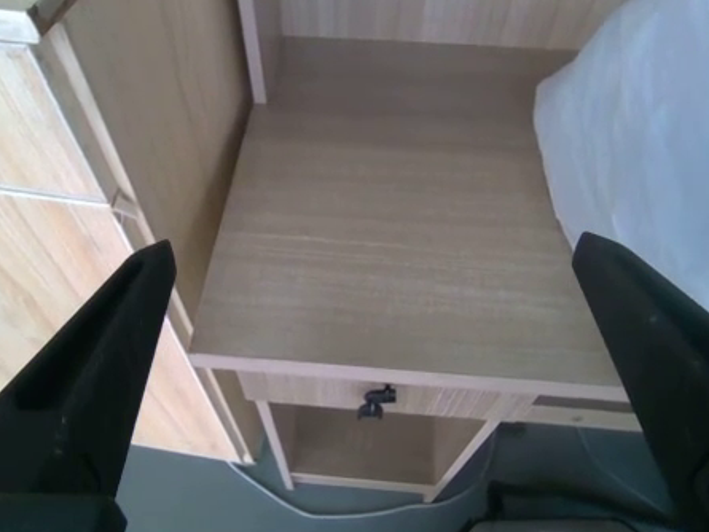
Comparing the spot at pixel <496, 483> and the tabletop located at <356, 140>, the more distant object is the spot at pixel <496, 483>.
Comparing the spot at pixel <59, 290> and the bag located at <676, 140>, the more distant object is the spot at pixel <59, 290>.
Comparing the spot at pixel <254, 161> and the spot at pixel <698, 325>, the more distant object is the spot at pixel <254, 161>.
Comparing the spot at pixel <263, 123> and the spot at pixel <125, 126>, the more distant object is the spot at pixel <263, 123>.
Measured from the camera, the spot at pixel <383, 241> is 0.513 meters away.
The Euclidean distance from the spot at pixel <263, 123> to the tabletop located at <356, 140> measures 0.107 meters.
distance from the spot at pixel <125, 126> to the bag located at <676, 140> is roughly 0.396 meters
